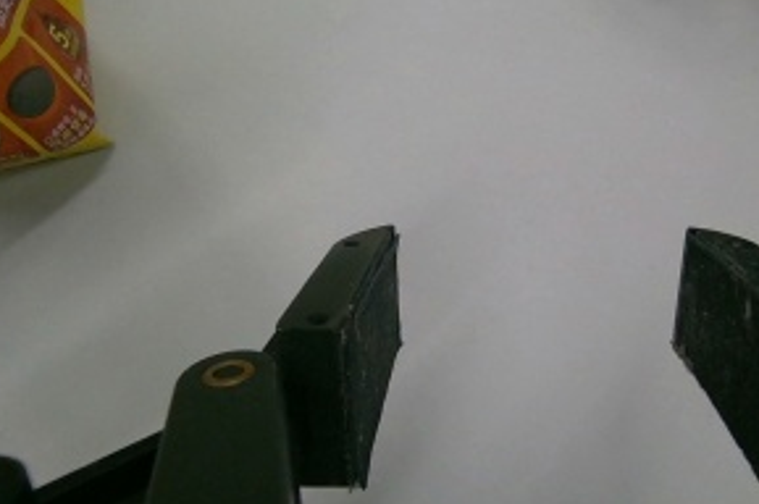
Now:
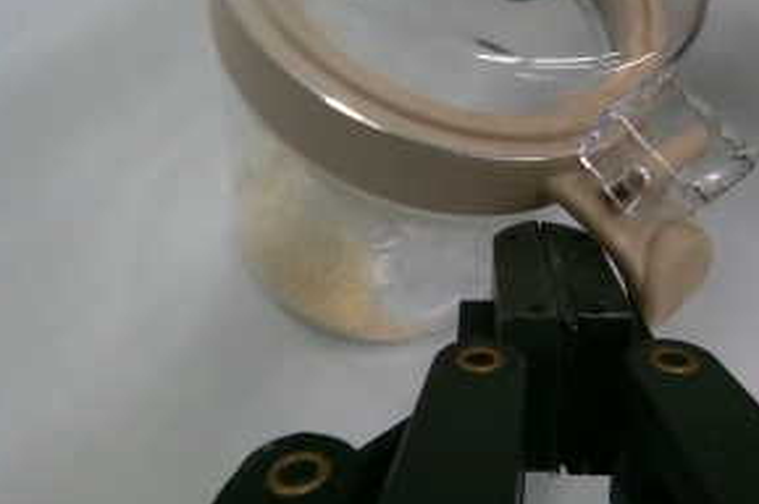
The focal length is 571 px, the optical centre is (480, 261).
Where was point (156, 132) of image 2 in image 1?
[469, 47]
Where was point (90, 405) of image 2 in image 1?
[431, 218]
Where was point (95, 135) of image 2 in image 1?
[431, 42]
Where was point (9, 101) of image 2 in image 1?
[378, 11]
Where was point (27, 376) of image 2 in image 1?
[393, 190]
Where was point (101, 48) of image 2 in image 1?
out of view
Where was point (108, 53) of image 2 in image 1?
out of view
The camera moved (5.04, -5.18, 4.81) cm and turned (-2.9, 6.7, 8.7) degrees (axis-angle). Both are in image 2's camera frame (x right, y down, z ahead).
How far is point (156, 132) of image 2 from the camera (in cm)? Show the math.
In image 1: (469, 47)
Lens distortion: small
Corrected for the turn = (469, 47) rotated by (2.9, -6.7, -8.7) degrees = (365, 20)
Disparity in x = 365 − 156 = 209 px
Pixels from centre = 365 − 480 = -115 px
Depth = (focal length × move right − pixels from centre × move ahead) / disparity = (571 × 5.04 − (-115) × 4.81) / 209 = (2877.84 − (-553.15)) / 209 = 3430.99 / 209 = 16.4 cm
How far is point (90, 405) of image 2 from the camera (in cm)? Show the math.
In image 1: (431, 218)
Lens distortion: small
Corrected for the turn = (431, 218) rotated by (2.9, -6.7, -8.7) degrees = (354, 201)
Disparity in x = 354 − 90 = 264 px
Pixels from centre = 354 − 480 = -126 px
Depth = (focal length × move right − pixels from centre × move ahead) / disparity = (571 × 5.04 − (-126) × 4.81) / 264 = (2877.84 − (-606.06)) / 264 = 3483.9 / 264 = 13.2 cm
